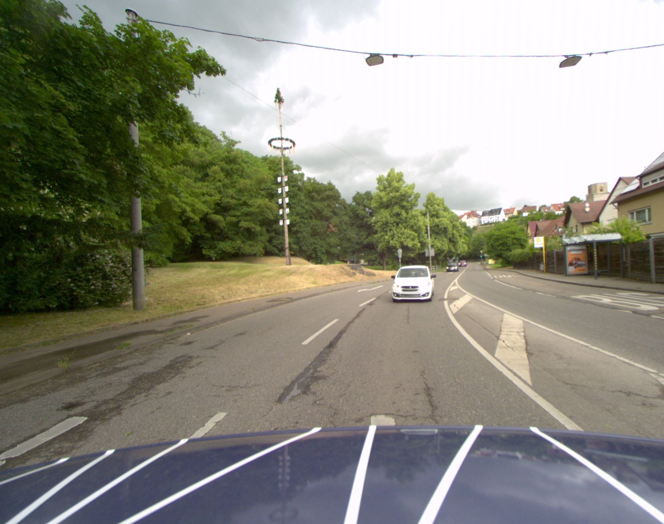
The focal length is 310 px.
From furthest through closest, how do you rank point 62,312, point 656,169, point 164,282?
1. point 656,169
2. point 164,282
3. point 62,312

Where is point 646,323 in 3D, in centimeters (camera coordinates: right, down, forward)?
(805, 156, 695)

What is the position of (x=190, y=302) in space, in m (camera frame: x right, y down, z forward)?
(-5.52, 1.65, 13.49)

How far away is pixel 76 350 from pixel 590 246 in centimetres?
2707

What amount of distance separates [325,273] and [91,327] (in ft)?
61.4

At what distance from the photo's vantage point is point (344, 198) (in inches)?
2521

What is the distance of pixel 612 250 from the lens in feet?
57.6

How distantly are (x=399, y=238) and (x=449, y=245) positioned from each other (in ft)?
87.6

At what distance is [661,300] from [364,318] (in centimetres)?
1052

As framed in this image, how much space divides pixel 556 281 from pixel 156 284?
23.8 meters

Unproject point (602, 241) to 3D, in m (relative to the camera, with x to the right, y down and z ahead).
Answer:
(15.64, -1.18, 16.16)

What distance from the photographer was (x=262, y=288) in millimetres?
18869

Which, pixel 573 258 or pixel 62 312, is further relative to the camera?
pixel 573 258

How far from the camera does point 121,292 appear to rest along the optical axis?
11878 millimetres

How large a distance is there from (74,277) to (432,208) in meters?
55.6

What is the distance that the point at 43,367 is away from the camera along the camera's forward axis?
243 inches

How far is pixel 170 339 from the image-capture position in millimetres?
7707

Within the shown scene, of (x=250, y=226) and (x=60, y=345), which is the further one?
(x=250, y=226)

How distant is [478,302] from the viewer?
39.1ft

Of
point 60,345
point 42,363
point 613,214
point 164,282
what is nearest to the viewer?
point 42,363

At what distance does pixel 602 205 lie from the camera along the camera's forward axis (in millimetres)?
43523

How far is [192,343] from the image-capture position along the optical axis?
768cm

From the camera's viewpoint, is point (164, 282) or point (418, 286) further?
point (164, 282)
